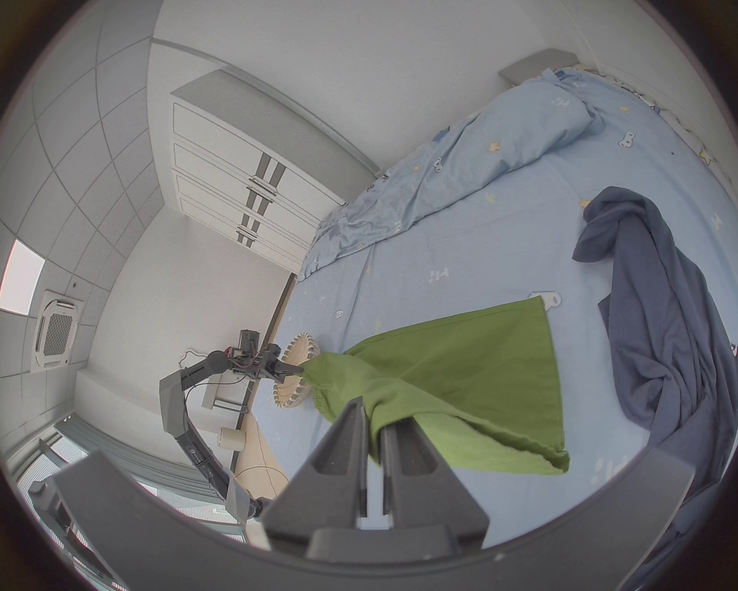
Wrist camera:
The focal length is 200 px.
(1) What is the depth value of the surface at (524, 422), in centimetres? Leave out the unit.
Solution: 18.6
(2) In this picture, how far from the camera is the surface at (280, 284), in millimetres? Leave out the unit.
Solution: 3504
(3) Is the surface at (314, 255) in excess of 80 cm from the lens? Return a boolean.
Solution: true
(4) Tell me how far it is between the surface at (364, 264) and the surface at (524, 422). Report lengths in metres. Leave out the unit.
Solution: 0.642
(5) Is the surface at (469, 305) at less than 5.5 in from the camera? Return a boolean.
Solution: false
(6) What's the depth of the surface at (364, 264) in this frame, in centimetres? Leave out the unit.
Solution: 72.6
